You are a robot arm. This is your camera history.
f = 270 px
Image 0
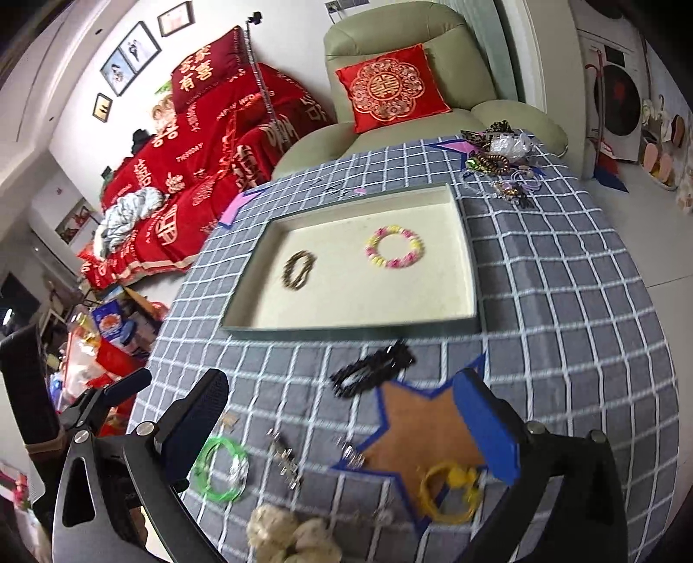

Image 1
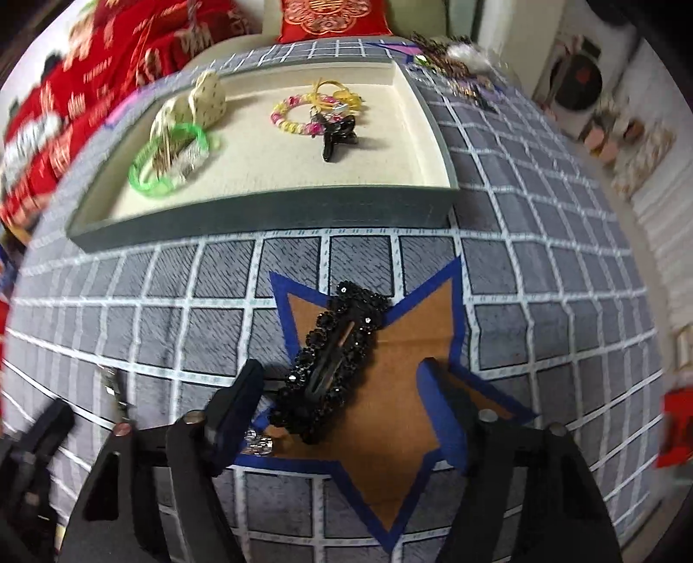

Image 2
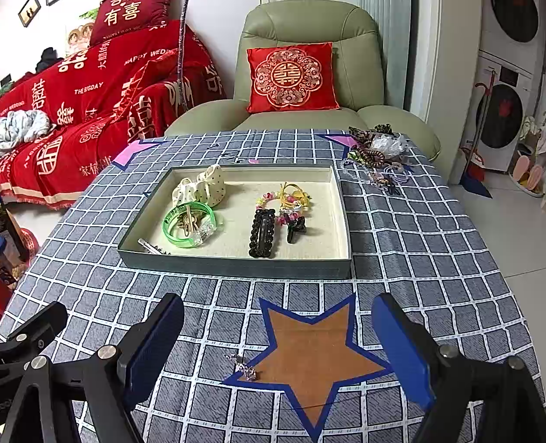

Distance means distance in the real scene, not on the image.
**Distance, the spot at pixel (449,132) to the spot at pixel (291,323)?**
1.397 meters

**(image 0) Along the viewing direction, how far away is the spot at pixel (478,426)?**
0.080 meters

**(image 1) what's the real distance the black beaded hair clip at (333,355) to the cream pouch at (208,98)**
0.251 meters

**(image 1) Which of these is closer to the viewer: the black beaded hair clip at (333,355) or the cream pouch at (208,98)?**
The black beaded hair clip

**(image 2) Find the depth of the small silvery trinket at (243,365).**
0.228 meters

